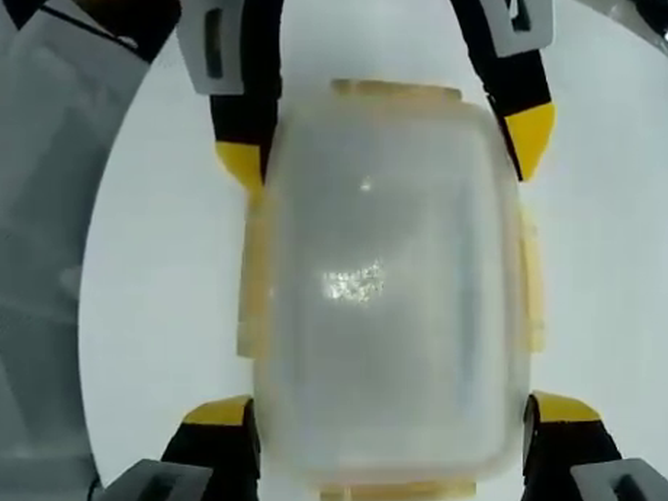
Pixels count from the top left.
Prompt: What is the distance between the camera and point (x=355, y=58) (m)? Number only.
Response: 0.223

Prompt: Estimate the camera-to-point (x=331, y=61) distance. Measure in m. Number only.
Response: 0.223

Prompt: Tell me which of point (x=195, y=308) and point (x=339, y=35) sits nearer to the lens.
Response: point (x=195, y=308)

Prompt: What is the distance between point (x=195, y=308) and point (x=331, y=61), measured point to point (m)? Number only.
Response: 0.213

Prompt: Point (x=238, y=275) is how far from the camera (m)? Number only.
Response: 0.187

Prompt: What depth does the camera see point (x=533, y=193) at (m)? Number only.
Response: 0.188

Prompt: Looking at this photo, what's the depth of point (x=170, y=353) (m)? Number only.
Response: 0.178

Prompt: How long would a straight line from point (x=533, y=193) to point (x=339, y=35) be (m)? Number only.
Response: 0.216

